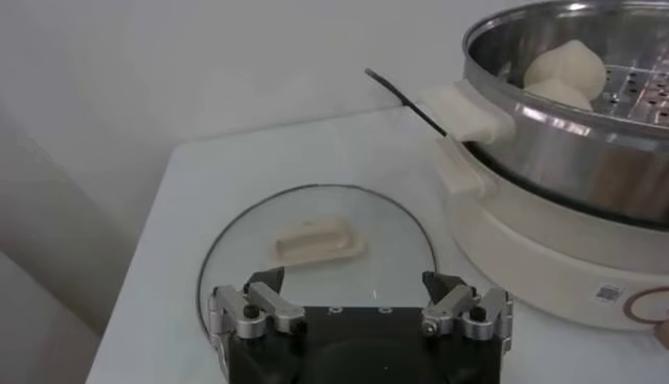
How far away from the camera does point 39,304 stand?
0.596 metres

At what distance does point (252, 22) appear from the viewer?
1.743 feet

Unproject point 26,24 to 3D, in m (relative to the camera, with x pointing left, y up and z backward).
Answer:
(0.434, 0.237, -0.479)

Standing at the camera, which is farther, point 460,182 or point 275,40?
point 275,40

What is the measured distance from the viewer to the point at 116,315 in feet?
1.274

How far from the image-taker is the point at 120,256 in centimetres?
76.9

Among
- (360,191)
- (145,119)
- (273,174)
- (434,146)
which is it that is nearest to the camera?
(434,146)

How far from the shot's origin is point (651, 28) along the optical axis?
0.370 m

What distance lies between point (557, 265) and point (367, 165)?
0.303 metres

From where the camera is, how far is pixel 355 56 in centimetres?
59.8

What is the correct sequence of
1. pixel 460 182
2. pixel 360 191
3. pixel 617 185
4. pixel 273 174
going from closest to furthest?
pixel 617 185 → pixel 460 182 → pixel 360 191 → pixel 273 174

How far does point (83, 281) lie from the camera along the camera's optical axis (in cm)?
79.5

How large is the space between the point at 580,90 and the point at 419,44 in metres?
0.327

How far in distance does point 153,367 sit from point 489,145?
1.275 feet

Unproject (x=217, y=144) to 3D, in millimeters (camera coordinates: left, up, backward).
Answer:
(214, 88, -620)

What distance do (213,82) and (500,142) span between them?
47.4cm

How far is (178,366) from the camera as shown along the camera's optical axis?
1.120 ft

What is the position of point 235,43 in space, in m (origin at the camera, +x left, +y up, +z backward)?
(0.161, 0.240, -0.546)

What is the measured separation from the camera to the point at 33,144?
22.91 inches

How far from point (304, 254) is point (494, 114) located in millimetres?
244

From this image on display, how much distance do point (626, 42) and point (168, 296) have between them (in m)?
0.600

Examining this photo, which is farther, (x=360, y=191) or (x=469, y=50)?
(x=360, y=191)

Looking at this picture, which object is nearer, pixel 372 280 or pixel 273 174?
pixel 372 280
